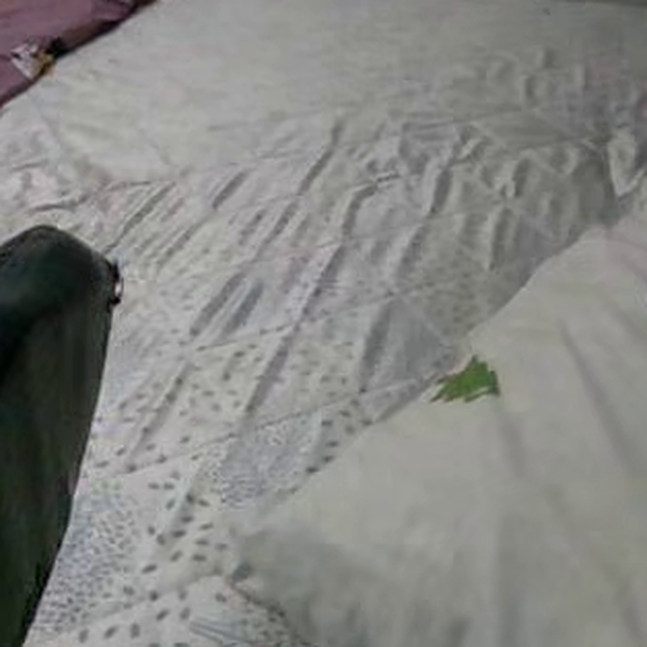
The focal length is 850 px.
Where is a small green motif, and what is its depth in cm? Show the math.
Position in the image: (474, 382)
Opposite edges: (439, 387), (494, 373)
Size in pixels = √((494 - 439)² + (387 - 373)²) = 57 px
True size ≈ 3.5 cm
Depth = focal length · true size / size in pixels = 850 · 3.5 / 57 = 52.2 cm
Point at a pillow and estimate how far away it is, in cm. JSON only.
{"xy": [512, 567], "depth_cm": 39.1}
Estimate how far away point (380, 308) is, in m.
0.77
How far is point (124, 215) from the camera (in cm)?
89.7
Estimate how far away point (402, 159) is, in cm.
100.5
